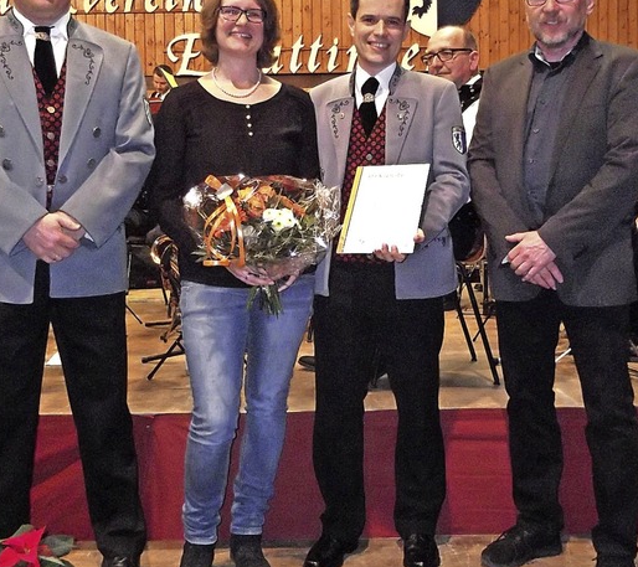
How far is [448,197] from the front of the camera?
250 cm

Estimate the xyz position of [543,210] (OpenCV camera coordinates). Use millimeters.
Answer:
(644, -211, 2539)

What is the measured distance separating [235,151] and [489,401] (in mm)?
1492

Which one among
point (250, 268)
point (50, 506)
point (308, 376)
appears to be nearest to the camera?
point (250, 268)

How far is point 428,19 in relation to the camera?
1039cm

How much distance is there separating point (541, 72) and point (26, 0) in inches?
57.3

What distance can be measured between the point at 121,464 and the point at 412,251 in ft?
3.38

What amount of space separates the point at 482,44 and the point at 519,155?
8.53m

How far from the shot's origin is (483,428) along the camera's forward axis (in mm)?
3116

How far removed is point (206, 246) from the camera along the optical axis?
7.55ft

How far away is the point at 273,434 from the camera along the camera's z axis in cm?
252

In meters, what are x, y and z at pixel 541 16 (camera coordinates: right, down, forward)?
(0.63, -0.75, 2.48)

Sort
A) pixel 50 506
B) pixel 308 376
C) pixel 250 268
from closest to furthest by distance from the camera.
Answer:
pixel 250 268, pixel 50 506, pixel 308 376

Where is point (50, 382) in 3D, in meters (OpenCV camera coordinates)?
(-1.16, 0.43, 3.80)

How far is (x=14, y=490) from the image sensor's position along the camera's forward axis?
2.46 metres

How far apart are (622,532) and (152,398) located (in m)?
1.82

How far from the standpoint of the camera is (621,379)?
97.6 inches

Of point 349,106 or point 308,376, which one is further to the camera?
point 308,376

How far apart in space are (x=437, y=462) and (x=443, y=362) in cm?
160

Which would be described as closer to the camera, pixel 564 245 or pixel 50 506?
pixel 564 245

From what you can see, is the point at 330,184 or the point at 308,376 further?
the point at 308,376

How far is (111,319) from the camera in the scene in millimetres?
2442

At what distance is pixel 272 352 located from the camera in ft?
8.07
